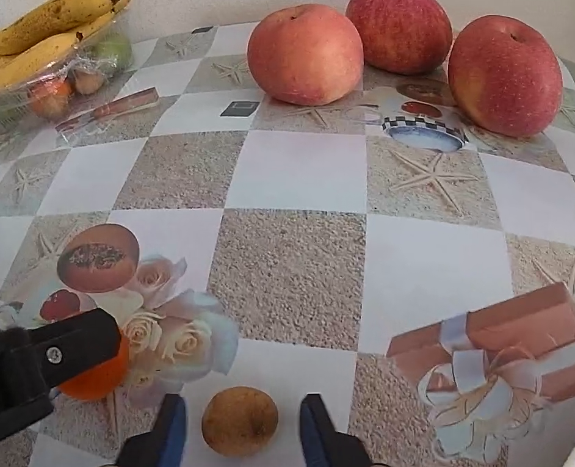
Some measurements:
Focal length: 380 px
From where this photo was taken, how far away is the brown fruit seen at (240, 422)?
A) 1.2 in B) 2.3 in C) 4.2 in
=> C
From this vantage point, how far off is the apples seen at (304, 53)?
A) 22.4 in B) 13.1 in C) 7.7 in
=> C
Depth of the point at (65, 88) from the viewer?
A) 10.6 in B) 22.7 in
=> A
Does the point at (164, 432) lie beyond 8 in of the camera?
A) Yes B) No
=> B
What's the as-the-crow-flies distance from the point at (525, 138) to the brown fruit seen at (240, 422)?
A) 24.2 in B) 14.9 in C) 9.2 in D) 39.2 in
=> C
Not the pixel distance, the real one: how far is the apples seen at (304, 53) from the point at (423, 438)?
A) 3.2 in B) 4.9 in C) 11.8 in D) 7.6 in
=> D
